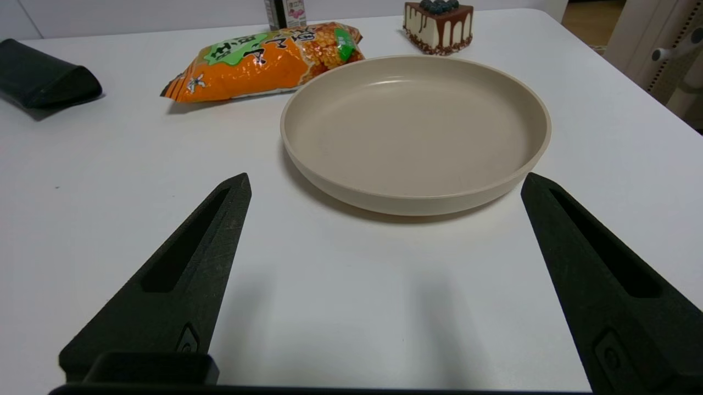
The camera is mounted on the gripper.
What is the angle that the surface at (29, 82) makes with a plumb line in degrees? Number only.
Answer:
72
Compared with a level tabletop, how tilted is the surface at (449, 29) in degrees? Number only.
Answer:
83
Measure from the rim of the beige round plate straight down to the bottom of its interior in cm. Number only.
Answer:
2.7
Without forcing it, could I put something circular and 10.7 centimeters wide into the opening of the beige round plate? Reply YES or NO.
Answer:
YES
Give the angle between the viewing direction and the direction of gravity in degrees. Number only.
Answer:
48
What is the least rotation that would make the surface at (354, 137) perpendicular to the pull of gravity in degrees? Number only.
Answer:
3
